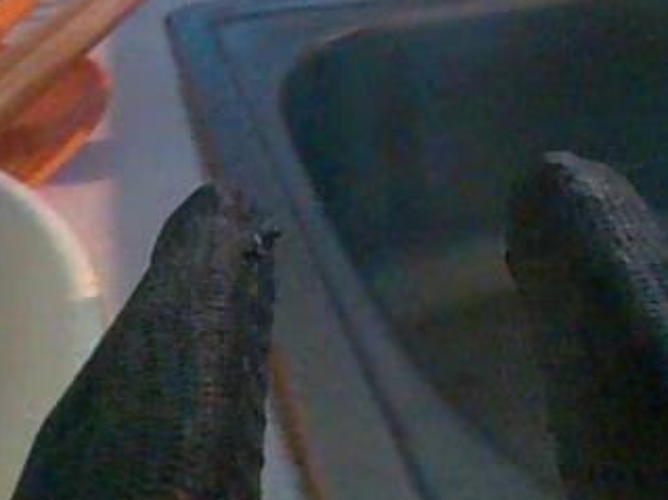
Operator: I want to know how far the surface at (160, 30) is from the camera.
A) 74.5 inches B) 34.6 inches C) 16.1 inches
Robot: C
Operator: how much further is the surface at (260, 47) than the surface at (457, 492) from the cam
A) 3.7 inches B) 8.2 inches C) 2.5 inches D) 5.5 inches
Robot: B
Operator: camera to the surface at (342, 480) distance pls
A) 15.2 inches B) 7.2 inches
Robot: B
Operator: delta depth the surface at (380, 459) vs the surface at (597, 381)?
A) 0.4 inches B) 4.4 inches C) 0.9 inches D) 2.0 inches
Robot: B
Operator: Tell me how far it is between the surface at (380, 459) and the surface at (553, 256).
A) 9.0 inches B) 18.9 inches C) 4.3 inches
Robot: C
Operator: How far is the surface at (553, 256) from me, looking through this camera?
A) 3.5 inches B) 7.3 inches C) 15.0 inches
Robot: A
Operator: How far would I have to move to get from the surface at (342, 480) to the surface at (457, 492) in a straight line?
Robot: 1.0 inches.
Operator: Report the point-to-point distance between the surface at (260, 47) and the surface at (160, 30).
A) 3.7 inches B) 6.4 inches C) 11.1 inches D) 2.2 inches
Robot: D
